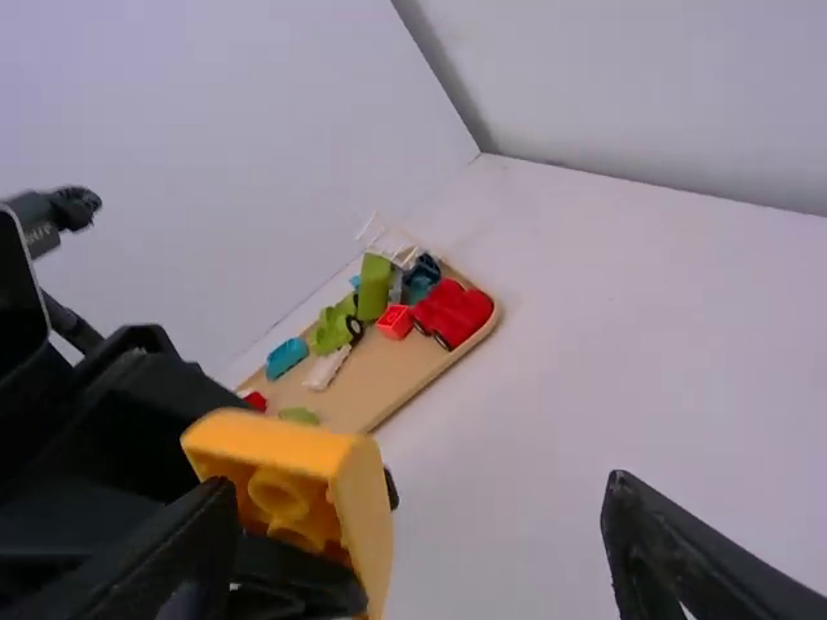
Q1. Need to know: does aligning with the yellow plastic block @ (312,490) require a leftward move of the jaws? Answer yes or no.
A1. Yes

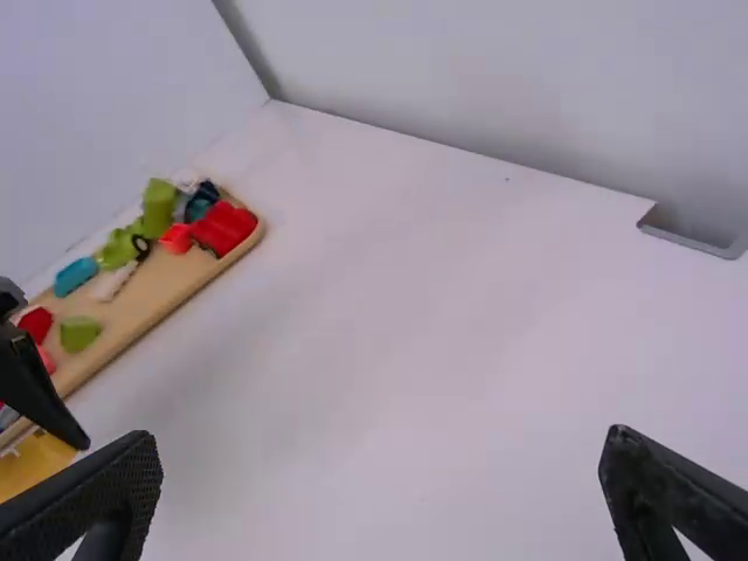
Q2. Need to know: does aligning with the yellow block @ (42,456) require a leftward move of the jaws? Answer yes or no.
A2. Yes

